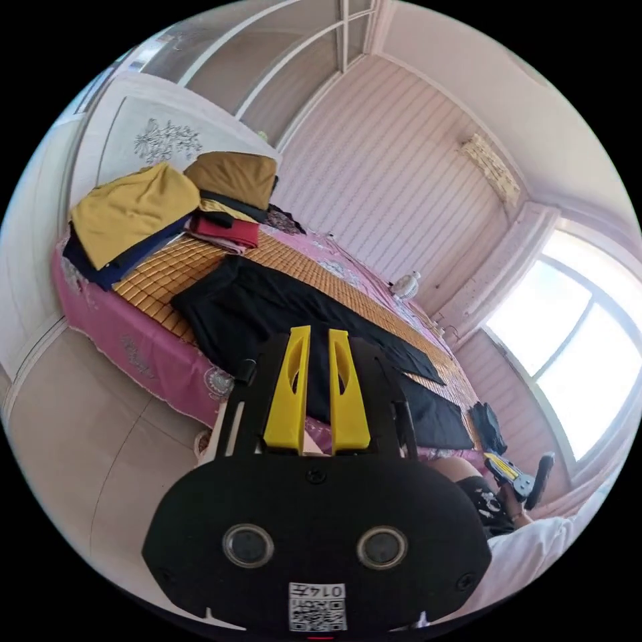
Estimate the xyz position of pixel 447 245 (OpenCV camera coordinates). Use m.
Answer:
(1.796, -1.181, 2.222)

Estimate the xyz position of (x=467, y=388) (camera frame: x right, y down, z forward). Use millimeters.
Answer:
(1193, 503, 1229)

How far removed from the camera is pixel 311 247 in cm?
146.9

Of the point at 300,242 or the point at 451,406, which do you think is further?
the point at 300,242

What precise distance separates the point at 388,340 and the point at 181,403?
2.902ft

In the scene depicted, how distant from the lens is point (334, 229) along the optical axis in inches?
90.65

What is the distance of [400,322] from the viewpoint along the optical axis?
4.303ft

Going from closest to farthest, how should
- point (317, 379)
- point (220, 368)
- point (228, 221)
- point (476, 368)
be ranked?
1. point (220, 368)
2. point (317, 379)
3. point (228, 221)
4. point (476, 368)

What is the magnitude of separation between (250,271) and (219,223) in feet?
0.801

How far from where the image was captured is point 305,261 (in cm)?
110.6

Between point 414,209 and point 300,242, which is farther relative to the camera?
point 414,209

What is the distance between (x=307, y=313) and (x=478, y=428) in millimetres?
1150

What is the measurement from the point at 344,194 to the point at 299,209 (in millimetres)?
621

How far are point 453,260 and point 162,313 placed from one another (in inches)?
126.32

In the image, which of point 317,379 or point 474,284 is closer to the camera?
point 317,379

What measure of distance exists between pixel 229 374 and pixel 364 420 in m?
0.350

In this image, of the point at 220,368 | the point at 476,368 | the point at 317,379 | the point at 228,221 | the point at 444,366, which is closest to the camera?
the point at 220,368

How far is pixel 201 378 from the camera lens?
34.6cm

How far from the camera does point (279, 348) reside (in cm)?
9.9

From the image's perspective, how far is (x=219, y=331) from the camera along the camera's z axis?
358mm

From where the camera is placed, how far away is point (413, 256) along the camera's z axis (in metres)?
2.388

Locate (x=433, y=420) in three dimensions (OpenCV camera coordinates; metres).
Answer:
(0.430, 0.364, 0.602)

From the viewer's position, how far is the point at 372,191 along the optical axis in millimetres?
1975
